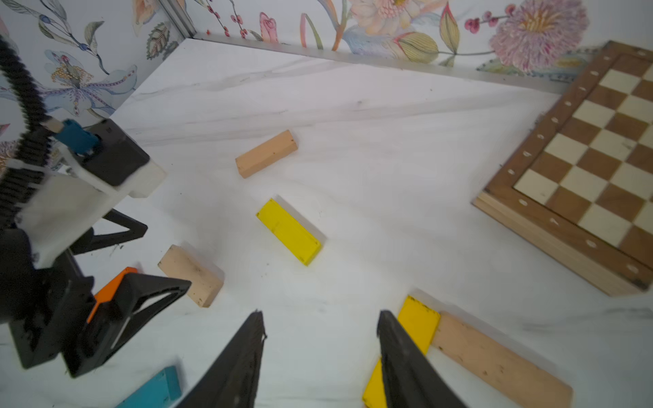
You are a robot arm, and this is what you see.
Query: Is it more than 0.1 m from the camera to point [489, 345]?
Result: Yes.
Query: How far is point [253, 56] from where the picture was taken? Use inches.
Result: Maybe 18.1 in.
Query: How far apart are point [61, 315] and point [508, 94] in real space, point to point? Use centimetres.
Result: roughly 48.5 cm
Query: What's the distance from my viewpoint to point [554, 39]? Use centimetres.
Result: It's 28.8 cm away.
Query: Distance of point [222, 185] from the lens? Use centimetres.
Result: Maybe 33.5 cm.
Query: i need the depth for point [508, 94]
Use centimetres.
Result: Close to 30.0 cm.
